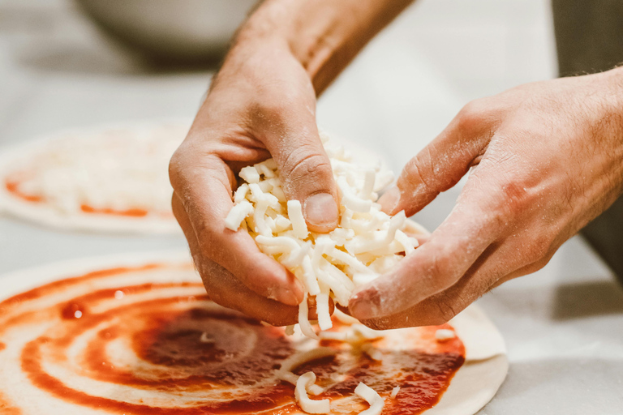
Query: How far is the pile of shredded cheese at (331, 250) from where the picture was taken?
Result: 42.4 cm
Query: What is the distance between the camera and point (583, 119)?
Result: 44.4 cm
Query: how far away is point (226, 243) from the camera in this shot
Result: 42.1 cm
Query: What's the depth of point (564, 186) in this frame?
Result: 43.7 cm
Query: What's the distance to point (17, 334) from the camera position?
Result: 49.4 cm
